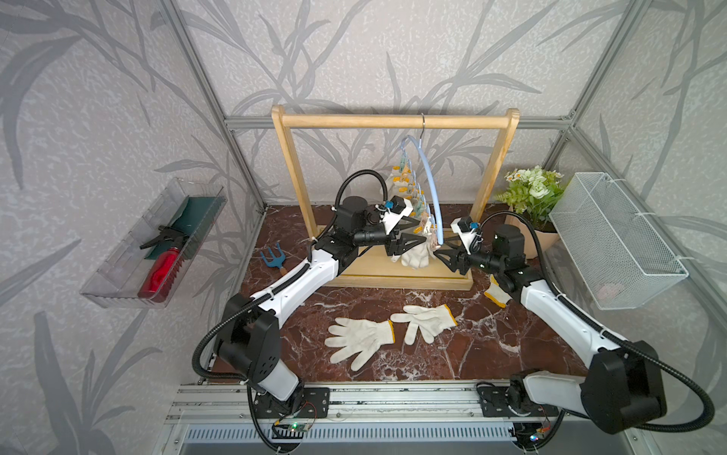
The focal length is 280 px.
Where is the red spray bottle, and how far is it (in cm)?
(159, 277), 60.1 cm
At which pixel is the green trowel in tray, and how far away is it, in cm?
(194, 215), 77.1 cm
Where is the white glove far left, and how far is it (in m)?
(364, 339), 0.855 m
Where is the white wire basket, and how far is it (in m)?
(618, 254), 0.648 m
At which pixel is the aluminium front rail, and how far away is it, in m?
(392, 403), 0.764 m
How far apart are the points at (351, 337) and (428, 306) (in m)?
0.268
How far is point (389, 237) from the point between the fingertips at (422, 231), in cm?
10.6
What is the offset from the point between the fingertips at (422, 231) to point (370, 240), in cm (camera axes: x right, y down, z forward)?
-13.4, 1.9, -5.3
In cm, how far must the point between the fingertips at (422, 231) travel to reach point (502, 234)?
19.1
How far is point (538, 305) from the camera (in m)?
0.553
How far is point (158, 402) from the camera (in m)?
0.707
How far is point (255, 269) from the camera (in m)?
1.027
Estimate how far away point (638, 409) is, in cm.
41.4
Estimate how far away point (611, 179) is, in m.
0.780
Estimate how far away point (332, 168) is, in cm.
113.1
